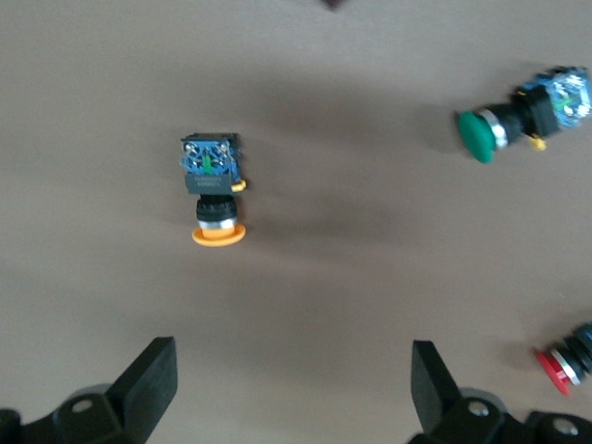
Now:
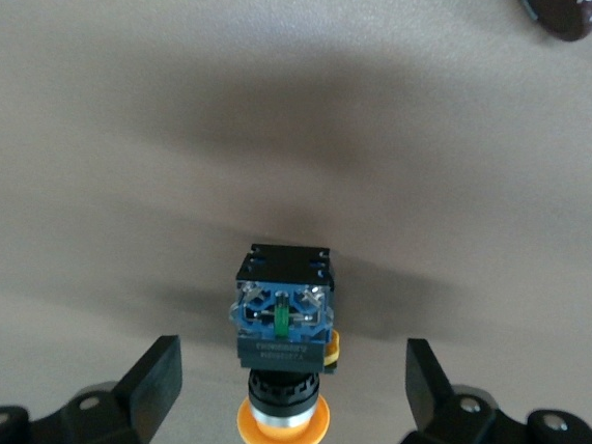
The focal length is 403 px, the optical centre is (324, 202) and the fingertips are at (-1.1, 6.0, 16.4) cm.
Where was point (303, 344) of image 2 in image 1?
[219, 177]
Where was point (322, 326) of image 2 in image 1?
[228, 166]
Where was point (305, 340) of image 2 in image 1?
[220, 174]
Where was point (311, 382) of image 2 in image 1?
[229, 205]
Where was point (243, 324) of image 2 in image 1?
[187, 167]
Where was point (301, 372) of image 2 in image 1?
[221, 195]
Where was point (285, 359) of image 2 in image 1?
[211, 186]
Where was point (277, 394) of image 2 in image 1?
[209, 208]
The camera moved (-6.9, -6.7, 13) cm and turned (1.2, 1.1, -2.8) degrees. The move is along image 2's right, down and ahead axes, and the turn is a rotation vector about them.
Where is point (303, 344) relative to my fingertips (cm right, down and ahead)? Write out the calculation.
Same point in image 1: (219, 177)
Lens distortion: small
Corrected for the turn = (219, 177) rotated by (-1.2, -1.1, 2.8) degrees = (212, 180)
Shift in y = 180 - 344 = -164 px
Pixels from centre = 180 - 202 = -22 px
Depth = (focal length * move down - pixels from centre * move ahead) / shift = (403 * (-6.7) - (-22) * 13) / (-164) = (-2700.1 - (-286)) / (-164) = -2414.1 / (-164) = 14.7 cm
Right of the camera = (x - centre x) * depth / focal length = (303 - 324) * 14.7 / 403 = -0.8 cm
Down from the camera = (y - centre y) * depth / focal length = (344 - 202) * 14.7 / 403 = 5.2 cm
From the fingertips = (right, down, depth) - fingertips = (-0.8, 5.2, 14.7) - (-1.1, 6.0, 16.4) = (0.3, -0.8, -1.7) cm
Between the fingers? yes
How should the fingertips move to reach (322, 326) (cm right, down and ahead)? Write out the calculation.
Same point in image 1: (228, 166)
Lens distortion: small
Corrected for the turn = (228, 166) rotated by (-1.2, -1.1, 2.8) degrees = (222, 169)
Shift in y = 169 - 326 = -157 px
Pixels from centre = 169 - 202 = -33 px
Depth = (focal length * move down - pixels from centre * move ahead) / shift = (403 * (-6.7) - (-33) * 13) / (-157) = (-2700.1 - (-429)) / (-157) = -2271.1 / (-157) = 14.5 cm
Right of the camera = (x - centre x) * depth / focal length = (322 - 324) * 14.5 / 403 = -0.1 cm
Down from the camera = (y - centre y) * depth / focal length = (326 - 202) * 14.5 / 403 = 4.5 cm
From the fingertips = (right, down, depth) - fingertips = (-0.1, 4.5, 14.5) - (-1.1, 6.0, 16.4) = (1.0, -1.5, -1.9) cm
Between the fingers? maybe
